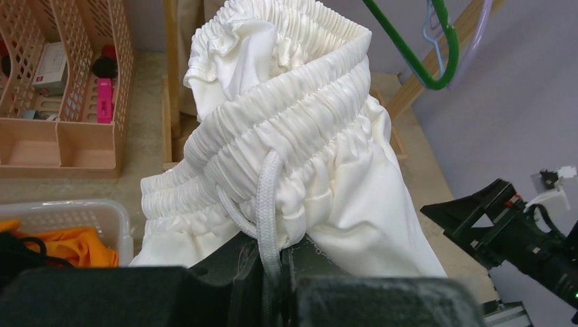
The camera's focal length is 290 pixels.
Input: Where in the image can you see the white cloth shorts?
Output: (300, 136)
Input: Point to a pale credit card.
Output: Not visible.
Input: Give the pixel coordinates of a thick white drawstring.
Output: (270, 197)
